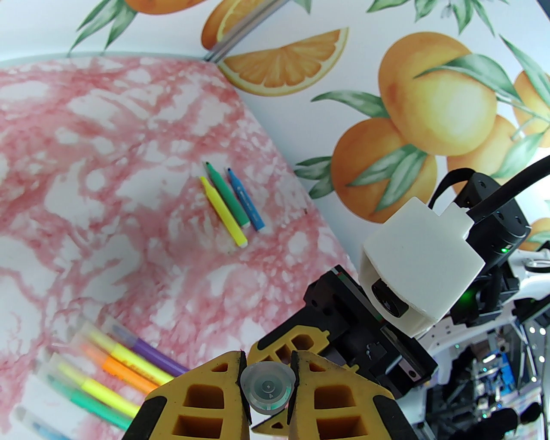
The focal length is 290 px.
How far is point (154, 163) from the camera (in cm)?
37.4
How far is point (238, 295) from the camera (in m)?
0.385
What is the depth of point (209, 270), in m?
0.367
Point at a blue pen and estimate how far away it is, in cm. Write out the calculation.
Pixel: (237, 185)
Edges: (228, 168), (260, 228)
Size in the image = sqrt((260 - 228)^2 + (228 - 168)^2) = 68 px
Actual size ≈ 11.5 cm
Distance from the camera = focal length * actual size / size in the image = 290 * 11.5 / 68 = 49.0 cm
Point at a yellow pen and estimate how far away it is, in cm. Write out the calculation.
Pixel: (212, 194)
Edges: (201, 176), (244, 246)
Size in the image = sqrt((244 - 201)^2 + (246 - 176)^2) = 82 px
Actual size ≈ 12.3 cm
Distance from the camera = focal length * actual size / size in the image = 290 * 12.3 / 82 = 43.5 cm
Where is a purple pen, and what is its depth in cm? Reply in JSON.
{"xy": [111, 327], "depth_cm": 22.8}
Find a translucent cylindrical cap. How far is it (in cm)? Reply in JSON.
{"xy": [266, 382], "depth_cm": 7.0}
